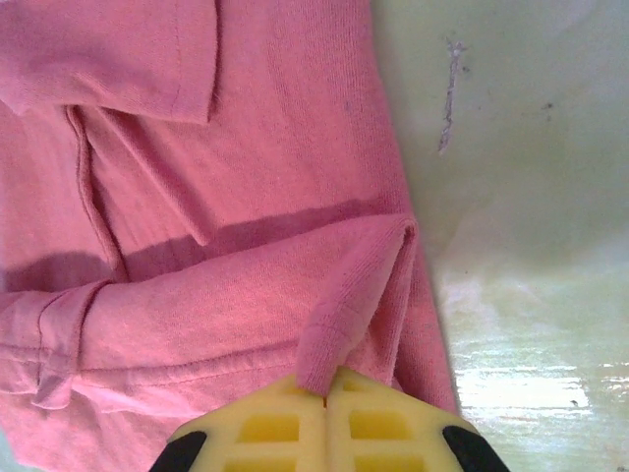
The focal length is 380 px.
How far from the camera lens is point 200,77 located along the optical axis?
4.88 inches

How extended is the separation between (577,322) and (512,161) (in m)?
0.047

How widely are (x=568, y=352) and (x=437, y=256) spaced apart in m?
0.044

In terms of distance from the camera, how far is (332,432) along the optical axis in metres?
0.063

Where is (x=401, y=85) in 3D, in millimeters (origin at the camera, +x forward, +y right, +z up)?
(107, 24, 43)

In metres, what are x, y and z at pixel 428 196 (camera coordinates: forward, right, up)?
(0.112, 0.032, 0.012)

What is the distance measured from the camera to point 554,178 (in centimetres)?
9.7

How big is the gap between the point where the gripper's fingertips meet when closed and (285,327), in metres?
0.028

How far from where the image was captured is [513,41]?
93 mm

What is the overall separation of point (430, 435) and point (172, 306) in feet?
0.323

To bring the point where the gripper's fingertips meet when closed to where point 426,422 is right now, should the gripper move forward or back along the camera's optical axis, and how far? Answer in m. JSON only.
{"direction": "back", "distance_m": 0.028}

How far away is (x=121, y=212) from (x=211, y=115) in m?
0.063

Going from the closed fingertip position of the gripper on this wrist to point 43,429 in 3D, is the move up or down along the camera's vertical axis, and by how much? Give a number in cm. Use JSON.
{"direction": "down", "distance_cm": 6.6}

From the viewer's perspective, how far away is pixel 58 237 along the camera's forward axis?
18.0 cm

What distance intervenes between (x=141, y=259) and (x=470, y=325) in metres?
0.129

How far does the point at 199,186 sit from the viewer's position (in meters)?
0.138

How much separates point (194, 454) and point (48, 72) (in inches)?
5.37

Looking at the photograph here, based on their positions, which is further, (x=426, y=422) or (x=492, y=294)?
(x=492, y=294)

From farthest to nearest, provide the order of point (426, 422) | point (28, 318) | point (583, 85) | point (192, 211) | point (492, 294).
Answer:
point (28, 318) > point (192, 211) > point (492, 294) > point (583, 85) > point (426, 422)

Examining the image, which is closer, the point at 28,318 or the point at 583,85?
the point at 583,85

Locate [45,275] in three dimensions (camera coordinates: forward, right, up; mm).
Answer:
(190, -136, -20)

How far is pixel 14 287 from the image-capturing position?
0.200m

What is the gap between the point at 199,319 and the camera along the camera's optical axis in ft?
0.418

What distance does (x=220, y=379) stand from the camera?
12.7cm

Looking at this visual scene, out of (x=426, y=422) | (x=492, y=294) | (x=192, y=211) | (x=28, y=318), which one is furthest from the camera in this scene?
(x=28, y=318)

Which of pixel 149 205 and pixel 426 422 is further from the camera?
pixel 149 205

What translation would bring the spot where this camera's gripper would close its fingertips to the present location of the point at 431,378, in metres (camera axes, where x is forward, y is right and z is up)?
(0.027, 0.034, -0.008)
